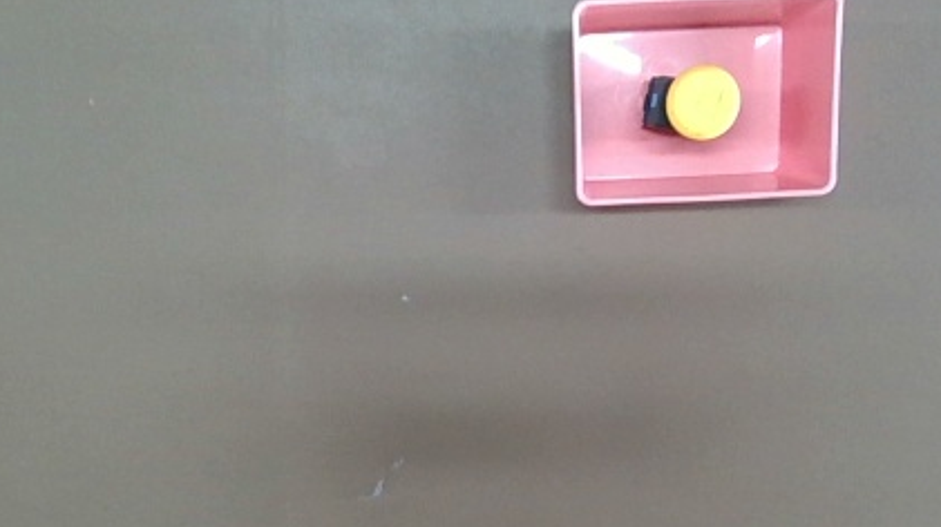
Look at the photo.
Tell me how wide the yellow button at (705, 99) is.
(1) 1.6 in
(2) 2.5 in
1
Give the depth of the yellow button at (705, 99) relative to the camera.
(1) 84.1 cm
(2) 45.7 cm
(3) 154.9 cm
2
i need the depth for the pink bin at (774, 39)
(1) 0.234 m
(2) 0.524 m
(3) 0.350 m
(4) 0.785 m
2
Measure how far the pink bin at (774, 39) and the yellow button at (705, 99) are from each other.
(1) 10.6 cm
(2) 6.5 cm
1
